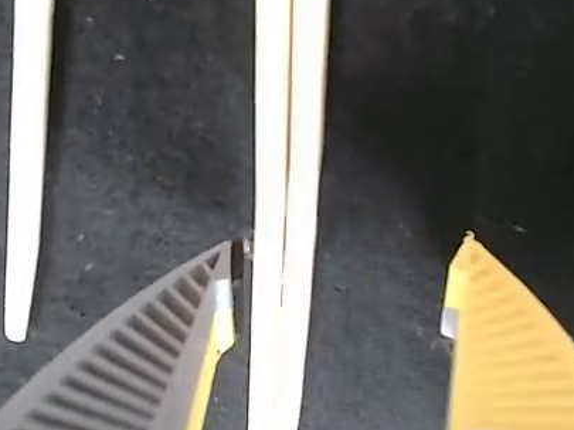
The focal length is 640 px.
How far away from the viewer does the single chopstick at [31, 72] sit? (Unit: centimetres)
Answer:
11.5 cm.
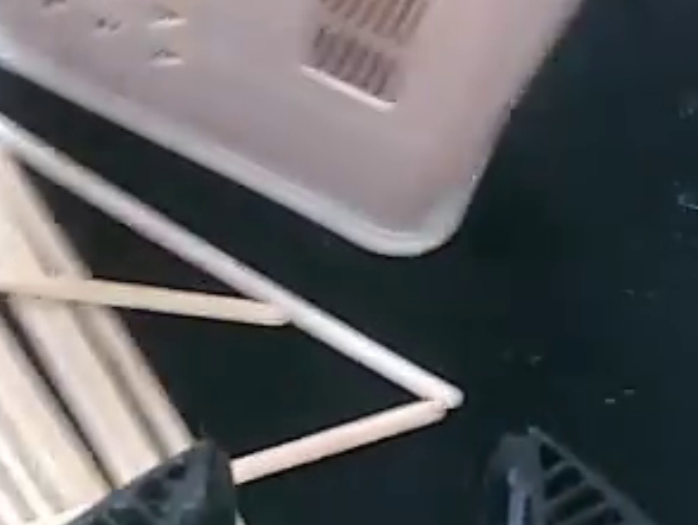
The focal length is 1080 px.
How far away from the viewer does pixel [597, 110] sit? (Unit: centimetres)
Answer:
31.0 cm.
